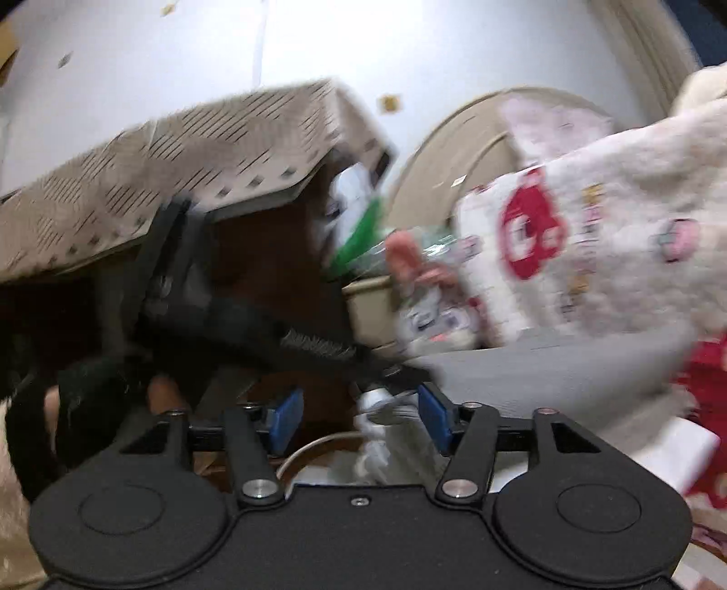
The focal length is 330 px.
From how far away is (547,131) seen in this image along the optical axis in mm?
1058

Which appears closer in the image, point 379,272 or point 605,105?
point 379,272

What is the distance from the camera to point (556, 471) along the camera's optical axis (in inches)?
2.24

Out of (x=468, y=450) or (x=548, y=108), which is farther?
(x=548, y=108)

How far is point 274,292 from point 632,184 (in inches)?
24.15

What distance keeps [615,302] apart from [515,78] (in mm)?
1319

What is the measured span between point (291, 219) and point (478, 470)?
526mm

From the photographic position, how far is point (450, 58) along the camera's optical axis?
1.082 m

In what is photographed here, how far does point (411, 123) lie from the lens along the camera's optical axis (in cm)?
109.3

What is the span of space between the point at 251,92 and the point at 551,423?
1.825 ft

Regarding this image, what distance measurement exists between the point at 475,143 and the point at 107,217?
1.198 metres

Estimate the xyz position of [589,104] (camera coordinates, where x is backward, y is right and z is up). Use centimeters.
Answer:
(-120.1, 120.9, 111.7)

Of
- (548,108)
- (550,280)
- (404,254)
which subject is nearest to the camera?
(550,280)

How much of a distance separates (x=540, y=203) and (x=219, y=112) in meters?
0.605

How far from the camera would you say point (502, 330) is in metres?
0.689

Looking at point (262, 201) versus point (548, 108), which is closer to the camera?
point (262, 201)

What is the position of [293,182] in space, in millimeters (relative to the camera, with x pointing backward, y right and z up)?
(-442, -91, 187)

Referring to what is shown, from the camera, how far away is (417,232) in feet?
3.145

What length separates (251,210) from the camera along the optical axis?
0.447 meters

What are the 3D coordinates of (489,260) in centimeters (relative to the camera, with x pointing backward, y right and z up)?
(-74.0, 30.3, 13.0)

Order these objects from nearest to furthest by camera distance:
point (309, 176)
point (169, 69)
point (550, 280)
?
point (309, 176), point (550, 280), point (169, 69)

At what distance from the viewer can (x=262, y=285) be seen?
0.556 m

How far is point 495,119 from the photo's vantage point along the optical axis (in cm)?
110.1
